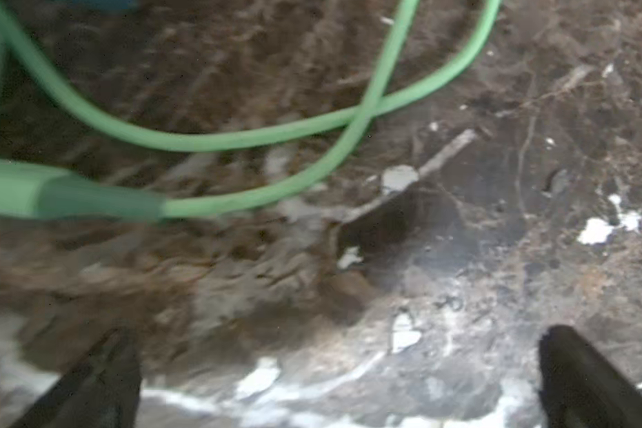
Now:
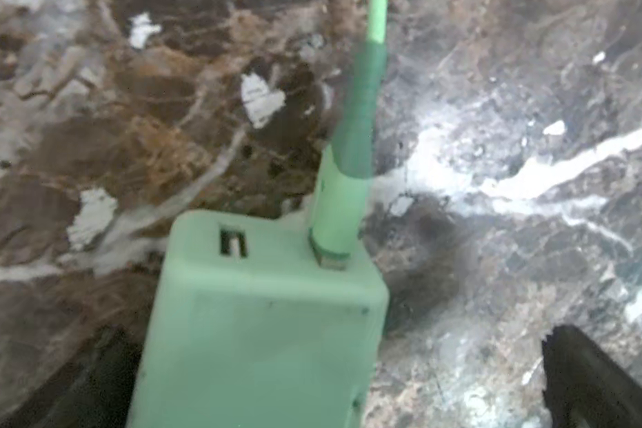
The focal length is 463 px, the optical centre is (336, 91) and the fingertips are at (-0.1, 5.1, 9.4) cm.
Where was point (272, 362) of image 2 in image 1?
out of view
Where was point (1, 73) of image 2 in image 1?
[251, 255]
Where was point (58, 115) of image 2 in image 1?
[272, 296]
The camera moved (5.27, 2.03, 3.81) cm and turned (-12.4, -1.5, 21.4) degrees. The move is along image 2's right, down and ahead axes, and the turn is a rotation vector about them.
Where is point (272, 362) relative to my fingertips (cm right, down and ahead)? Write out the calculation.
Match in image 1: out of view, so can't triangulate
Estimated depth: about 7.4 cm
Right of the camera: about -1.0 cm
Down from the camera: about 4.0 cm
From the fingertips = (right, down, depth) - fingertips = (-1.0, 4.0, 7.4) - (-0.1, 5.1, 9.4) = (-0.9, -1.1, -2.0) cm
If I closed now, would that point be between the fingertips? no
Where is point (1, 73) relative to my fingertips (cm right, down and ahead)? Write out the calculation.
Match in image 1: (251, 255)
Lens distortion: small
With the camera's turn undone = (251, 255) rotated by (12.4, 1.5, -21.4) degrees = (312, 167)
Disparity in x = 312 - 1 = 311 px
Pixels from centre = 312 - 336 = -24 px
Depth = (focal length * move right - pixels from centre * move ahead) / disparity = (463 * 5.27 - (-24) * 3.81) / 311 = (2440.01 - (-91.44)) / 311 = 2531.45 / 311 = 8.1 cm
Right of the camera = (x - centre x) * depth / focal length = (1 - 336) * 8.1 / 463 = -5.9 cm
Down from the camera = (y - centre y) * depth / focal length = (73 - 91) * 8.1 / 463 = -0.3 cm
From the fingertips = (right, down, depth) - fingertips = (-5.9, -0.3, 8.1) - (-0.1, 5.1, 9.4) = (-5.8, -5.4, -1.3) cm
If I closed now, would that point be between the fingertips? no
